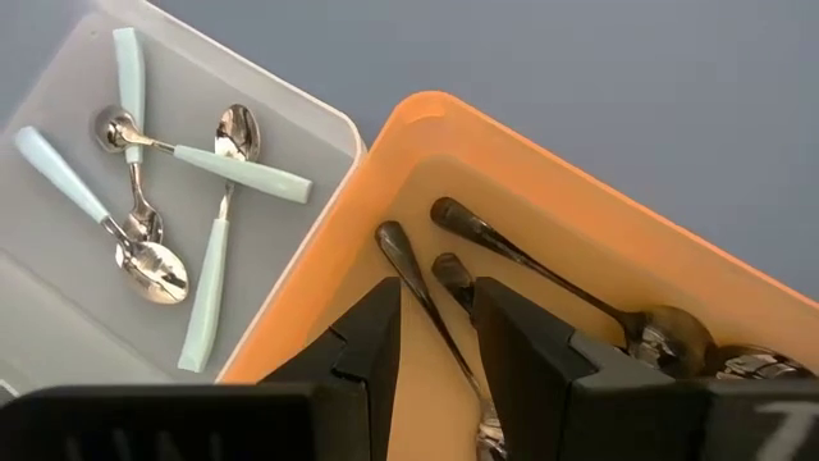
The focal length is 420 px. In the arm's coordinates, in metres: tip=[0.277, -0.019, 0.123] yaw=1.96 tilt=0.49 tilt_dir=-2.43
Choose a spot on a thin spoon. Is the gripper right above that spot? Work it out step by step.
Thin spoon: pixel (669, 341)
Where the gripper would land: (465, 286)
Offset right in the picture ~ 0.102 m
Offset up in the picture ~ -0.027 m
Picture right, in the arm's axes = (cos(yaw), sin(yaw)) = (cos(1.96), sin(1.96)) = (-0.379, 0.925)
Picture up, in the arm's axes = (-sin(yaw), cos(yaw)) = (-0.925, -0.379)
Move = offset right * picture right + offset up * picture up = 0.102 * (-0.379, 0.925) + (-0.027) * (-0.925, -0.379) = (-0.014, 0.105) m
New position = tip + move = (0.277, -0.019) + (-0.014, 0.105) = (0.263, 0.086) m
Distance to move = sqrt((-0.014)**2 + 0.105**2) = 0.106 m
Lined up (within 0.02 m)? 0.106 >= 0.02, so no
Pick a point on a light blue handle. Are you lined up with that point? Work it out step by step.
Light blue handle: pixel (41, 154)
Where the gripper would land: (465, 286)
Offset right in the picture ~ -0.264 m
Offset up in the picture ~ 0.080 m
Picture right, in the arm's axes = (cos(yaw), sin(yaw)) = (cos(1.96), sin(1.96)) = (-0.379, 0.925)
Picture up, in the arm's axes = (-sin(yaw), cos(yaw)) = (-0.925, -0.379)
Move = offset right * picture right + offset up * picture up = -0.264 * (-0.379, 0.925) + 0.080 * (-0.925, -0.379) = (0.026, -0.275) m
New position = tip + move = (0.277, -0.019) + (0.026, -0.275) = (0.303, -0.294) m
Distance to move = sqrt(0.026**2 + (-0.275)**2) = 0.276 m
Lined up (within 0.02 m)? 0.276 >= 0.02, so no
